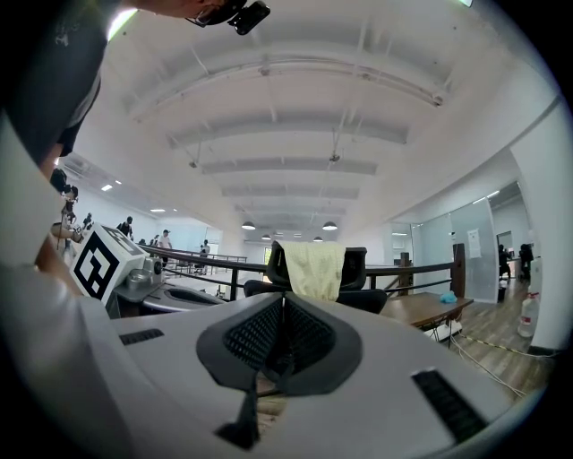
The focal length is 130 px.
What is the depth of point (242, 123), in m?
2.38
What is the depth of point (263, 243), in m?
6.62
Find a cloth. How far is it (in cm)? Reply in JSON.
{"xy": [315, 265], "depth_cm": 29.2}
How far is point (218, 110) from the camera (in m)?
2.03
